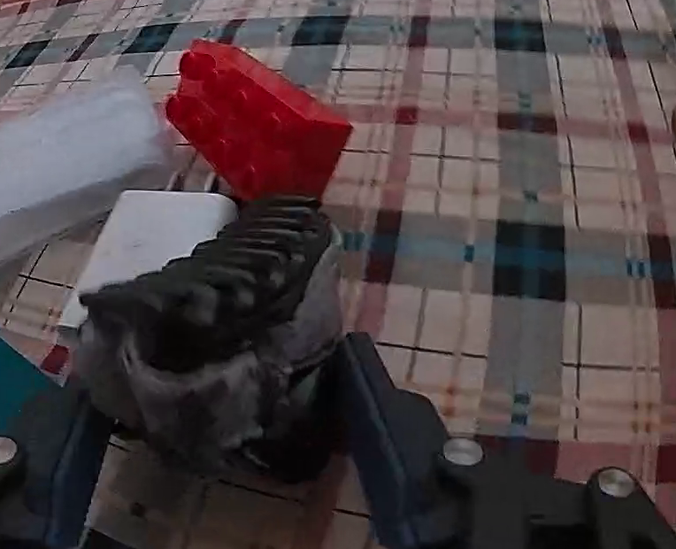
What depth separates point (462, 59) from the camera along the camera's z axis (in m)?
0.192

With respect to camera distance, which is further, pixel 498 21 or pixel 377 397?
pixel 498 21

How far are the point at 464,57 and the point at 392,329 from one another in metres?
0.115

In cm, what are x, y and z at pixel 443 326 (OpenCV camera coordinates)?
(2.7, 1.3, 13.7)

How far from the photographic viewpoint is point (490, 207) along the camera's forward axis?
15.4 centimetres

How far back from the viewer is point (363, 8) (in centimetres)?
21.8

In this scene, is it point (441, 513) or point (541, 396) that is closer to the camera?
point (441, 513)

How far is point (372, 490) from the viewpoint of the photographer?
88 mm

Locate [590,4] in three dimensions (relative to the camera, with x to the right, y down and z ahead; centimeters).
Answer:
(11.9, -11.3, 20.3)

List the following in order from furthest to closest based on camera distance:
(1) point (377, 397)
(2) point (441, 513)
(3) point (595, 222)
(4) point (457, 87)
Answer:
(4) point (457, 87) > (3) point (595, 222) > (1) point (377, 397) > (2) point (441, 513)

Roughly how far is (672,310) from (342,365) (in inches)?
3.70

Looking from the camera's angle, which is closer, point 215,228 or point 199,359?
point 199,359

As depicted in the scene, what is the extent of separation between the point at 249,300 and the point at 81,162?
10.0 cm

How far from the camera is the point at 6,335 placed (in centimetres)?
14.7

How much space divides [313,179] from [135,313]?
0.262 ft

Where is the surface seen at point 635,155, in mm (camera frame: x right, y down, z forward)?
(100, -35, 158)

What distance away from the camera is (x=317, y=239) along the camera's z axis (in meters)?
0.111

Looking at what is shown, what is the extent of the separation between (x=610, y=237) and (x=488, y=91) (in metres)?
0.070

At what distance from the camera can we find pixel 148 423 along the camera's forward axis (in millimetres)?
88

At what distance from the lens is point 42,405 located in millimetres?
84

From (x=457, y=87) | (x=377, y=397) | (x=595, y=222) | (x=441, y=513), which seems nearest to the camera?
(x=441, y=513)

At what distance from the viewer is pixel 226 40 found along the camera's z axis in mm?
218

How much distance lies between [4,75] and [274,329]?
24.5 centimetres
